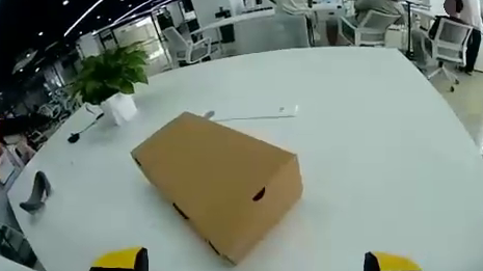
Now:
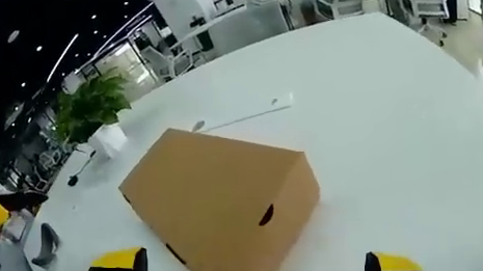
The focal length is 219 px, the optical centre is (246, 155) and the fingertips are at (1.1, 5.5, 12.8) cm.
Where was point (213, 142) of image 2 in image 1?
[222, 131]
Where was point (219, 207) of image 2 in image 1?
[223, 181]
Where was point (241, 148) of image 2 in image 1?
[245, 141]
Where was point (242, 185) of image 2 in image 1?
[244, 169]
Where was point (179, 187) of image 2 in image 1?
[190, 161]
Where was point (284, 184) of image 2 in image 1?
[276, 175]
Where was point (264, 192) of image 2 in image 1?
[259, 177]
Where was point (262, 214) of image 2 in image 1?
[256, 192]
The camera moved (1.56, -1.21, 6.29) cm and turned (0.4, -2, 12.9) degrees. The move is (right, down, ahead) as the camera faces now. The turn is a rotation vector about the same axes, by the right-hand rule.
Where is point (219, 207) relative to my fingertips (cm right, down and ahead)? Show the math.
Same point in image 1: (223, 181)
Lens distortion: small
With the camera's turn undone = (223, 181) rotated by (-0.4, 2, -12.9) degrees = (237, 186)
Parallax in y = 186 - 207 = -21 px
Pixels from centre = 186 - 155 = 31 px
Depth = (focal length * move down - pixels from centre * move ahead) / parallax = (219 * (-1.21) - 31 * 6.29) / (-21) = (-264.99 - 194.99) / (-21) = -459.98 / (-21) = 21.9 cm
Right of the camera = (x - centre x) * depth / focal length = (219 - 246) * 21.9 / 219 = -2.7 cm
Down from the camera = (y - centre y) * depth / focal length = (207 - 155) * 21.9 / 219 = 5.2 cm
From the fingertips = (right, down, depth) - fingertips = (-2.7, 5.2, 21.9) - (1.1, 5.5, 12.8) = (-3.8, -0.3, 9.1) cm
Is that point where the fingertips would close? no
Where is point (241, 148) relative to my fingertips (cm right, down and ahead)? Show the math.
Same point in image 1: (245, 141)
Lens distortion: small
With the camera's turn undone = (245, 141) rotated by (-0.4, 2, -12.9) degrees = (250, 142)
Parallax in x = 250 - 241 = 9 px, too small to triangulate
Depth by eye ≈ 26.4 cm
Right of the camera = (x - centre x) * depth / focal length = (241 - 246) * 26.4 / 219 = -0.6 cm
Down from the camera = (y - centre y) * depth / focal length = (148 - 155) * 26.4 / 219 = -0.8 cm
From the fingertips = (right, down, depth) - fingertips = (-0.6, -0.8, 26.4) - (1.1, 5.5, 12.8) = (-1.7, -6.3, 13.6) cm
Is that point where the fingertips would close? no
